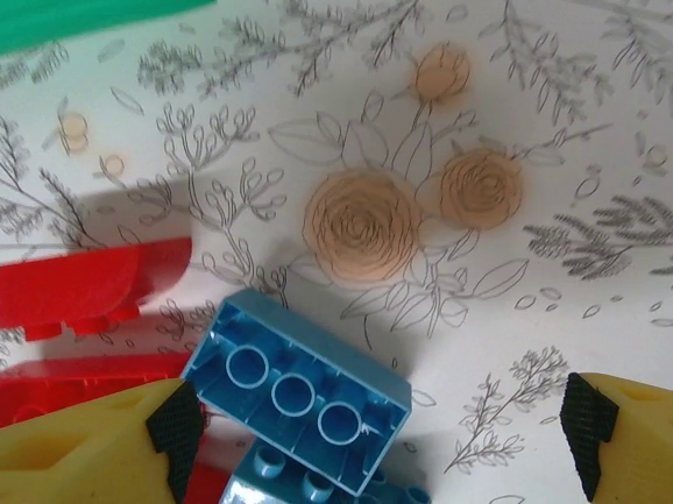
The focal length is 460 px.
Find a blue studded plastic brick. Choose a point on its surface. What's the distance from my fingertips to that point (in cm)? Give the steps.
Where the fingertips would meet: at (381, 397), depth ≈ 9.3 cm
Blue studded plastic brick: at (309, 394), depth ≈ 13.8 cm
Ahead = object depth − fingertip depth = 13.8 − 9.3 = 4.5 cm
Right of the fingertips ≈ -2.2 cm
Down from the fingertips ≈ 1.6 cm
Total distance = √(ahead² + right² + down²) = √(4.5² + (-2.2)² + 1.6²) = 5.3 cm
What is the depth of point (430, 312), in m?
0.152
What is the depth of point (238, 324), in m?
0.142
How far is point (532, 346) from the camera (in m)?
0.149
